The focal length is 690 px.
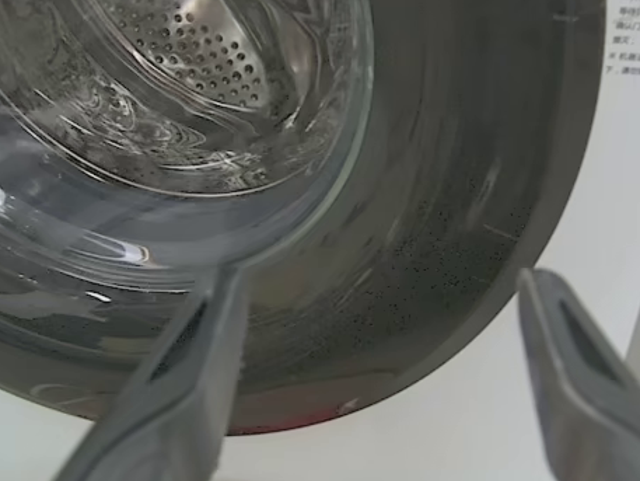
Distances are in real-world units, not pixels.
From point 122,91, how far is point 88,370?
17.7cm

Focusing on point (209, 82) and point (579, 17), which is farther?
point (209, 82)

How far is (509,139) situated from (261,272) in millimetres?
172

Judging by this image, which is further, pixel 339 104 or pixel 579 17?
pixel 339 104

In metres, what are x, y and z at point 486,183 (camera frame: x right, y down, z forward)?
(0.076, -0.027, 0.314)

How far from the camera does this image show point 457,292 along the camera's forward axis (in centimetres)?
34.9

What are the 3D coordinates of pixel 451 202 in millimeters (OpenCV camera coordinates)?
(63, -18, 329)

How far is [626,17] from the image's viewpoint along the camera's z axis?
302 mm

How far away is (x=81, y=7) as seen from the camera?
40.3cm

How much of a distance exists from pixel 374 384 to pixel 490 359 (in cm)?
8.6

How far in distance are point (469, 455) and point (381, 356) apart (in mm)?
156

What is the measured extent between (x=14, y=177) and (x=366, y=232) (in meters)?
0.234

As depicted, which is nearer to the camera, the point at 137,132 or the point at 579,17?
the point at 579,17

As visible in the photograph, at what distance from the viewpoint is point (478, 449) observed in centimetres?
48.6

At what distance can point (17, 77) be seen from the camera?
0.435 meters

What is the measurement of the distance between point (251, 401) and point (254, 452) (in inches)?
4.71

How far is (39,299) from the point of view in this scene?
17.48 inches

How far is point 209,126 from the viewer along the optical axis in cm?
42.7

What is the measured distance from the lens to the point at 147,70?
41.7 centimetres

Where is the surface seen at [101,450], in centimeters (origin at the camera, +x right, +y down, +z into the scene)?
(-2.6, 2.5, 8.3)

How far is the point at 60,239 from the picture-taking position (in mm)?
447
